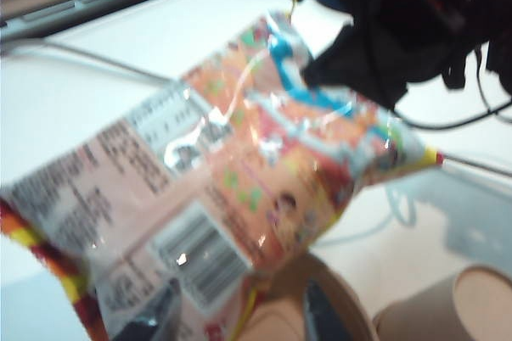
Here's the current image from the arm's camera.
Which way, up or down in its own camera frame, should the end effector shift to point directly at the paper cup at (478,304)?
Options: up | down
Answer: down
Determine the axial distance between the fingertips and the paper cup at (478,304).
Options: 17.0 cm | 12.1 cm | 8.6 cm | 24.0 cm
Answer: 8.6 cm
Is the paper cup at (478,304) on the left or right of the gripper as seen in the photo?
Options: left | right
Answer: right
